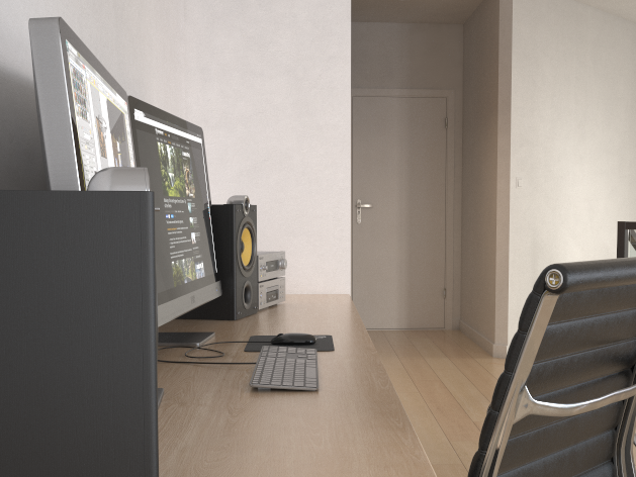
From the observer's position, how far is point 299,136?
131 inches

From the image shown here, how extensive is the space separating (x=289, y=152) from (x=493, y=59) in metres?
3.64

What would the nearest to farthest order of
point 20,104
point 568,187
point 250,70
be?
point 20,104, point 250,70, point 568,187

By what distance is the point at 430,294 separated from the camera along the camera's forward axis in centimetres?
795

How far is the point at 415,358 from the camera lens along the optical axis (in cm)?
642

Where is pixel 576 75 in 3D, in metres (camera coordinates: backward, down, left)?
(-6.98, -1.28, -2.03)

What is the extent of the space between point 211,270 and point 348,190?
3.43 feet

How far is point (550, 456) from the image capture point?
1.35 metres

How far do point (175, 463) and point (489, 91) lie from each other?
234 inches

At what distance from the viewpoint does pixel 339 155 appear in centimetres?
334

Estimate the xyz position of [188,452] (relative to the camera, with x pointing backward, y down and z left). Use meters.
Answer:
(-1.15, 0.27, 0.17)

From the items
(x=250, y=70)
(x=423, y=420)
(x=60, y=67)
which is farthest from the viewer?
(x=423, y=420)

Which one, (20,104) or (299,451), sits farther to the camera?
(20,104)

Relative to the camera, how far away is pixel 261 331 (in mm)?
2303

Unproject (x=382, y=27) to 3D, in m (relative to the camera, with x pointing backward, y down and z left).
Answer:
(-7.88, -1.83, -0.57)

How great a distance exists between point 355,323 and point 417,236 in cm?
554

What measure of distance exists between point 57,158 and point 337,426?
53 cm

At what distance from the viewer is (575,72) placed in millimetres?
6971

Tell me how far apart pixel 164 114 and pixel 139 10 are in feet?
1.64

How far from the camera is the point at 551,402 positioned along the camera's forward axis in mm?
1193

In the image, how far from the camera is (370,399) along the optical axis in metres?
1.46

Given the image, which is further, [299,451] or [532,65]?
[532,65]

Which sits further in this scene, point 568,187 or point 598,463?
point 568,187
